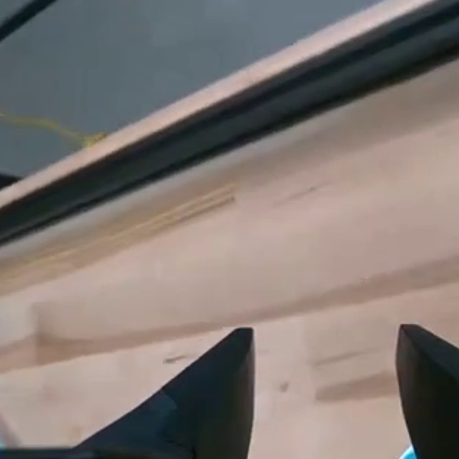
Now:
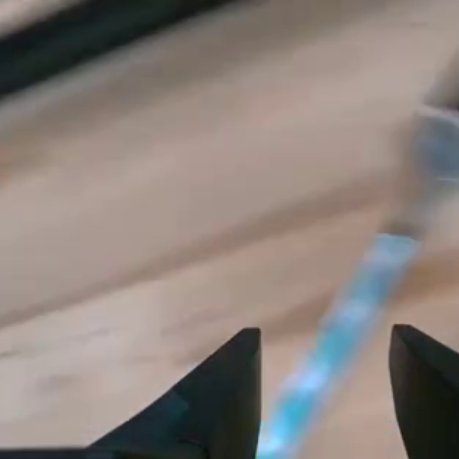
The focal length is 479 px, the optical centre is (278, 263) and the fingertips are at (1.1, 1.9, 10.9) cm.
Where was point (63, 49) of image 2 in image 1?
[262, 116]
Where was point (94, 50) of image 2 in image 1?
[292, 115]
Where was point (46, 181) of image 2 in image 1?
[232, 220]
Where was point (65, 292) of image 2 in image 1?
[230, 314]
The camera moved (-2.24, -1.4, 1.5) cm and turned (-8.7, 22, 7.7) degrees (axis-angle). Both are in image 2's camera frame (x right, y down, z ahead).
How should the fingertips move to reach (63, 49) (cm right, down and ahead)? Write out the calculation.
Same point in image 1: (262, 116)
Lens distortion: small
With the camera's turn undone = (262, 116) rotated by (8.7, -22, -7.7) degrees = (28, 28)
Parallax in x = 28 - 63 = -35 px
Pixels from centre = 28 - 278 = -250 px
Depth = (focal length * move right - pixels from centre * move ahead) / parallax = (479 * (-2.24) - (-250) * 1.5) / (-35) = (-1072.96 - (-375)) / (-35) = -697.96 / (-35) = 19.9 cm
Right of the camera = (x - centre x) * depth / focal length = (63 - 278) * 19.9 / 479 = -8.9 cm
Down from the camera = (y - centre y) * depth / focal length = (49 - 263) * 19.9 / 479 = -8.9 cm
From the fingertips = (right, down, depth) - fingertips = (-8.9, -8.9, 19.9) - (1.1, 1.9, 10.9) = (-10.0, -10.8, 9.0) cm
Would closing now pinch that exact spot? no
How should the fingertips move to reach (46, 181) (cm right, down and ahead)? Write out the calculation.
Same point in image 1: (232, 220)
Lens distortion: small, but the parallax is too slight for a reliable depth
Depth by eye: about 22.0 cm
Right of the camera = (x - centre x) * depth / focal length = (46 - 278) * 22.0 / 479 = -10.7 cm
Down from the camera = (y - centre y) * depth / focal length = (181 - 263) * 22.0 / 479 = -3.8 cm
From the fingertips = (right, down, depth) - fingertips = (-10.7, -3.8, 22.0) - (1.1, 1.9, 10.9) = (-11.8, -5.7, 11.1) cm
Would closing now pinch that exact spot? no
